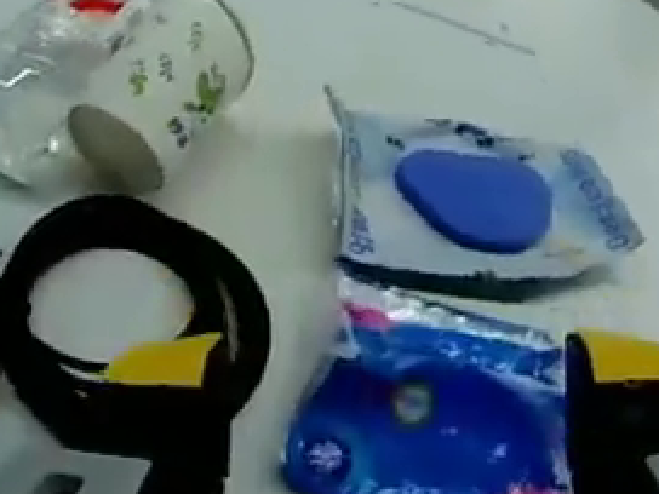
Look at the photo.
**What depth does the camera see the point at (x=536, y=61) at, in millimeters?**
488

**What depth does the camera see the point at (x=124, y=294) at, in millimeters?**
205

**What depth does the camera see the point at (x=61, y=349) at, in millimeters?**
180

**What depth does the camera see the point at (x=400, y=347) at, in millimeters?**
206

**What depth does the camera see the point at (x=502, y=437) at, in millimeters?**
210

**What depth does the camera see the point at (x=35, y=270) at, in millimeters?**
185

